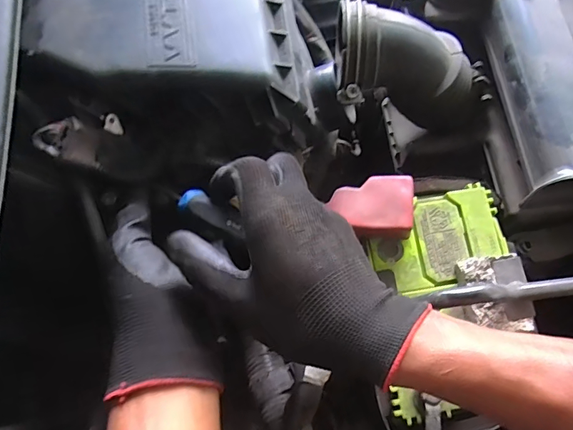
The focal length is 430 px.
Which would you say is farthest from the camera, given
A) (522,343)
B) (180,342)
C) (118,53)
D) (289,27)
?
(289,27)

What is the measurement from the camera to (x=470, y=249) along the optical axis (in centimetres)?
35.5

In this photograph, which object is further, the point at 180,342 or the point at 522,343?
the point at 180,342

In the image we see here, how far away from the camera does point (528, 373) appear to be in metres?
0.219

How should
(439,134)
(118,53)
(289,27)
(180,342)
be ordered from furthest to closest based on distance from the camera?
(439,134), (289,27), (118,53), (180,342)

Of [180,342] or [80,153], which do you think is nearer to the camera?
[180,342]

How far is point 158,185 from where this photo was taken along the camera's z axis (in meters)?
0.364

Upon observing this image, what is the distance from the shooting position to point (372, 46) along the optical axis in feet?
1.182

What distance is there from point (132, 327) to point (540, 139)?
1.134ft

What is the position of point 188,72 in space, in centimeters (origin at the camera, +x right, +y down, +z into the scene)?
(-6.6, -10.0, 32.6)

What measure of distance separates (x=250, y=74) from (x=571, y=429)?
1.032ft

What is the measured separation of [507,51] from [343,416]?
37.8 centimetres

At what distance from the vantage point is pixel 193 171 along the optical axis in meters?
0.366

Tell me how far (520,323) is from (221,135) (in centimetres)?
28.6

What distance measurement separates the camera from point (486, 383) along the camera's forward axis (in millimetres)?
222

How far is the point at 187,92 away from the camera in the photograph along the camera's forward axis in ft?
1.113

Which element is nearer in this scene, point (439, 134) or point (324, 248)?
point (324, 248)

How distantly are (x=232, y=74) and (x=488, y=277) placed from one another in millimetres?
254

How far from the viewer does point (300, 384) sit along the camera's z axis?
32.8cm

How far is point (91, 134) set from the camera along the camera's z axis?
33.6cm

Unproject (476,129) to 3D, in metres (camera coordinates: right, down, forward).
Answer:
(0.194, -0.087, 0.416)

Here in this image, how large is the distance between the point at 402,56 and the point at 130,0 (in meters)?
0.212

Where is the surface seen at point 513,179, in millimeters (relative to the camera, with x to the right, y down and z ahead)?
(218, -35, 384)
